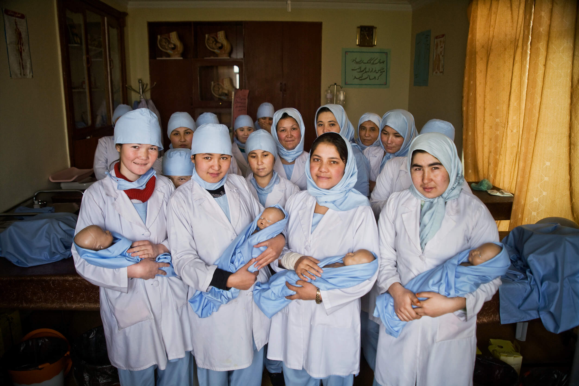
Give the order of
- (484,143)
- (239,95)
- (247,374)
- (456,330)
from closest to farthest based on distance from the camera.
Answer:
(456,330)
(247,374)
(484,143)
(239,95)

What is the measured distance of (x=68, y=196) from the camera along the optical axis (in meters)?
3.76

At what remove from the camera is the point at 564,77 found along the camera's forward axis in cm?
306

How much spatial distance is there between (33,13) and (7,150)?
1.34 meters

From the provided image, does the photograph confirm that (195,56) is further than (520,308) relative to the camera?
Yes

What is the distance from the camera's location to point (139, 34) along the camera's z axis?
6316 mm

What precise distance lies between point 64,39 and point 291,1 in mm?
3345

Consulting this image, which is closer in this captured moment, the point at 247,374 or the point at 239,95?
the point at 247,374

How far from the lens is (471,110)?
169 inches

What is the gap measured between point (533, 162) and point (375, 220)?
7.04 ft

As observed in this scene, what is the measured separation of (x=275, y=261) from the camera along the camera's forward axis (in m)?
2.05

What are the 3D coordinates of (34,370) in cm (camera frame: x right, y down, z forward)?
(-148, 103, 236)

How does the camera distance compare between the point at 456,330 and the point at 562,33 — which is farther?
the point at 562,33

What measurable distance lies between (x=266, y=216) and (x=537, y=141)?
254 centimetres

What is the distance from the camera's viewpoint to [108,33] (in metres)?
5.58

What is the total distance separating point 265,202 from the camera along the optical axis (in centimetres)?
259

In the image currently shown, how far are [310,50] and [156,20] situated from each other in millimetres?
2421

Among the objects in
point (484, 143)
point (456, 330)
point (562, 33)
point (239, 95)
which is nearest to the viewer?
point (456, 330)

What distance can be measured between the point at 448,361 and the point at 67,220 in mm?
2281

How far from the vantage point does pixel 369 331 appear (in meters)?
2.51

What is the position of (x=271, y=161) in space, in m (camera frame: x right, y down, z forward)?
(-0.11, -0.20, 2.58)

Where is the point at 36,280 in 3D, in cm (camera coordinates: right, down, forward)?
(-142, 49, 230)

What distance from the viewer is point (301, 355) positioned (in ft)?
6.64
